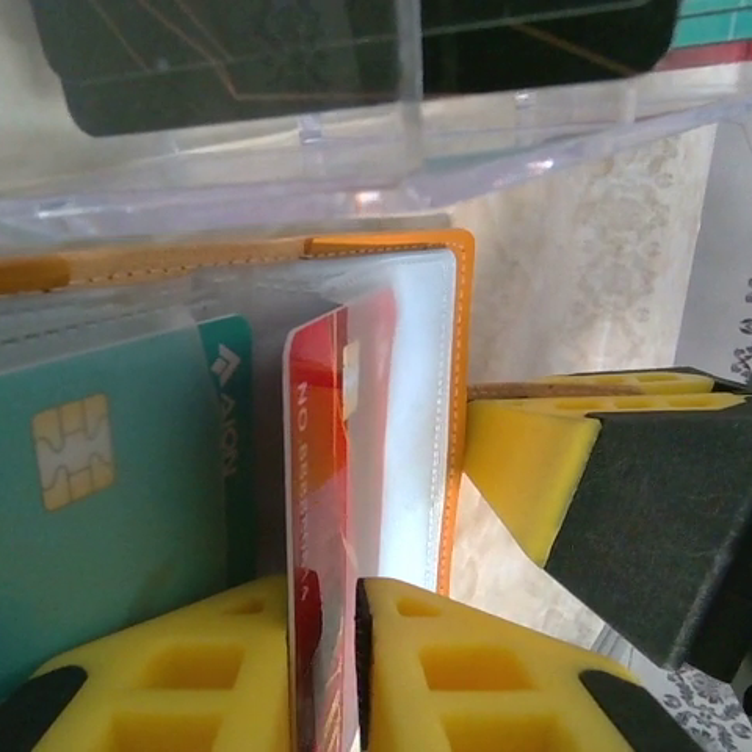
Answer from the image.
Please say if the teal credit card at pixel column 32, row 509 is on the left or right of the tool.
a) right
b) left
b) left
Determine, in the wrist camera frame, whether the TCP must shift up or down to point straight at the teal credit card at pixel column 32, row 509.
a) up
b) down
a) up
